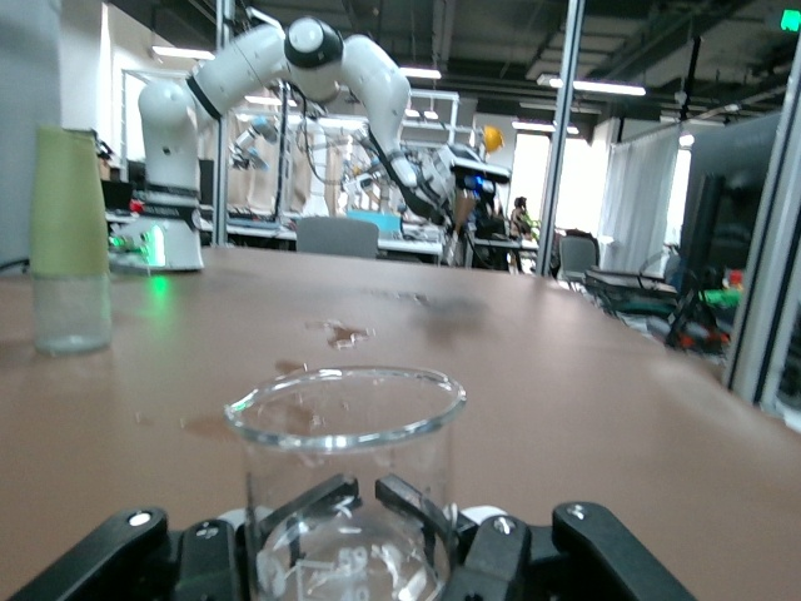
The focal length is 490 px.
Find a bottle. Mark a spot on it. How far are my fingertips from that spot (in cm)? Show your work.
Where the fingertips would meet: pixel (371, 478), depth ≈ 16.4 cm
Bottle: pixel (68, 209), depth ≈ 49.4 cm
Ahead = object depth − fingertip depth = 49.4 − 16.4 = 33.0 cm
Right of the fingertips ≈ -33.4 cm
Down from the fingertips ≈ -15.5 cm
Straight-line distance = √(ahead² + right² + down²) = √(33.0² + (-33.4)² + (-15.5)²) = 49.4 cm
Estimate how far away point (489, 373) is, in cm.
59.3
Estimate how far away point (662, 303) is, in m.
1.176
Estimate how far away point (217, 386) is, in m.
0.479
